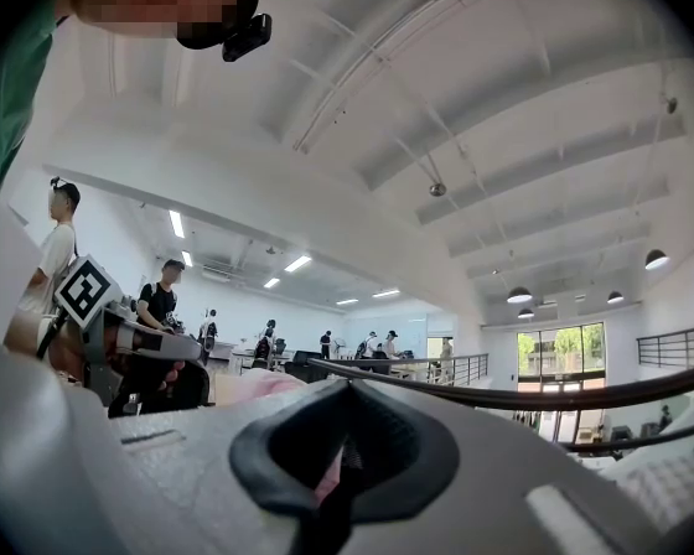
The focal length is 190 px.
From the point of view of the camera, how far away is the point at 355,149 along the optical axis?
2410 millimetres

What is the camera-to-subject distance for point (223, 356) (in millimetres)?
5504

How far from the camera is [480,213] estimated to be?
3316 millimetres

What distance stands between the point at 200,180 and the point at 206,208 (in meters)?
0.340

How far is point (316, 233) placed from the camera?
219.4 centimetres

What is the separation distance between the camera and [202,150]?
1.498 m

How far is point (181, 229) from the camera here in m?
3.076

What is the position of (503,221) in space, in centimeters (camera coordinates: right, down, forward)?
(343.3, -128.6, 331.5)

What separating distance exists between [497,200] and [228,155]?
4352 millimetres

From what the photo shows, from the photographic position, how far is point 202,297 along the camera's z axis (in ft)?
17.855

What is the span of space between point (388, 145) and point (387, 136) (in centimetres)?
14.6

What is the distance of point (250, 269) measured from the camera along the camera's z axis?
6.140m

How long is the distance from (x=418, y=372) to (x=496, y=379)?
15.665 ft

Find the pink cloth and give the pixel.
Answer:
(329, 475)

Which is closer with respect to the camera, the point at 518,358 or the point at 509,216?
the point at 509,216

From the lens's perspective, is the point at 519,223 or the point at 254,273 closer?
the point at 519,223

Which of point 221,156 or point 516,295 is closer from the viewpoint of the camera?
point 221,156

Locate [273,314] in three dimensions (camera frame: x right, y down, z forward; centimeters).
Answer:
(-264.0, 129.1, 636.1)
